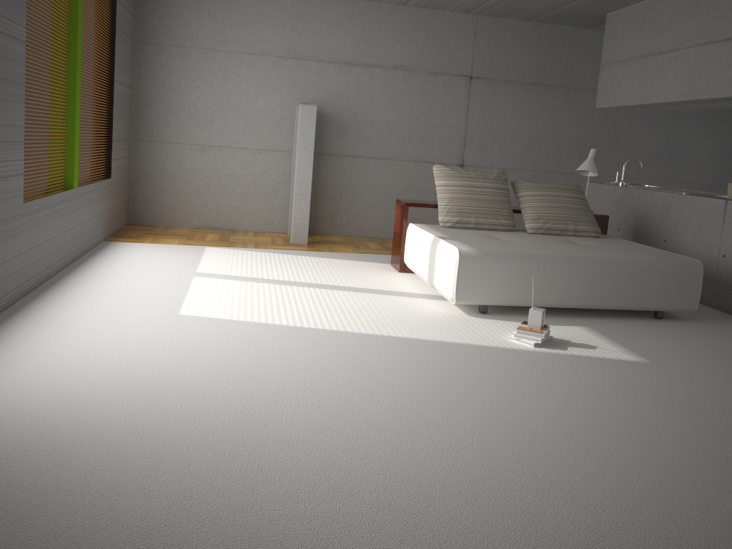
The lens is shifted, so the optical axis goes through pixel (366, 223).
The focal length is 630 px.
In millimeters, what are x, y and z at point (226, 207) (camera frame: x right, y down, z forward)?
(-1852, -216, 8373)

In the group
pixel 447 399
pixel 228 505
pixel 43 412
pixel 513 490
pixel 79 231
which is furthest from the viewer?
pixel 79 231

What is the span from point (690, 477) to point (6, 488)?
2.58m

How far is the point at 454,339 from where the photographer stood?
4252 millimetres

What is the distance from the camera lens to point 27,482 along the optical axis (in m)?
2.17

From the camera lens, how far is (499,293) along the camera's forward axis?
4906 mm

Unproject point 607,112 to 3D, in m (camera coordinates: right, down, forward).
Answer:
(3.51, -1.61, 9.16)

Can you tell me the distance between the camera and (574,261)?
197 inches

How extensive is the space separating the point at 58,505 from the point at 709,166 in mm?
9911

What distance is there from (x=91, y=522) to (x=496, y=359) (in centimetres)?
254

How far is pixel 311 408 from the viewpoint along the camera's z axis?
295 centimetres

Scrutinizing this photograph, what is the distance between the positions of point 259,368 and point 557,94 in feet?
23.0

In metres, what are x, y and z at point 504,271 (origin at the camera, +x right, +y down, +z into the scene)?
(1.07, 0.37, 4.89)

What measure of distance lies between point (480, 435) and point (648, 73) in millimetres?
5699

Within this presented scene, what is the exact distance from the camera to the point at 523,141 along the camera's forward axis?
29.5 ft

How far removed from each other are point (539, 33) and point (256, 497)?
26.4ft

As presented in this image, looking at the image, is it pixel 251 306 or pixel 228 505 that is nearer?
pixel 228 505

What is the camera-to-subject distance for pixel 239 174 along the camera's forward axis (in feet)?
27.4

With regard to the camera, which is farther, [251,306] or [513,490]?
[251,306]

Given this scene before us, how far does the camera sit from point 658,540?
2.13 metres

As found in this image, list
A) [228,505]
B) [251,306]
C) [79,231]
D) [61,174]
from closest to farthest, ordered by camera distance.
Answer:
[228,505]
[251,306]
[61,174]
[79,231]

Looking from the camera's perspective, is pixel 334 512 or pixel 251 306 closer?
pixel 334 512

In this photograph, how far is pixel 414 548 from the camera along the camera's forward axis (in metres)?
1.97
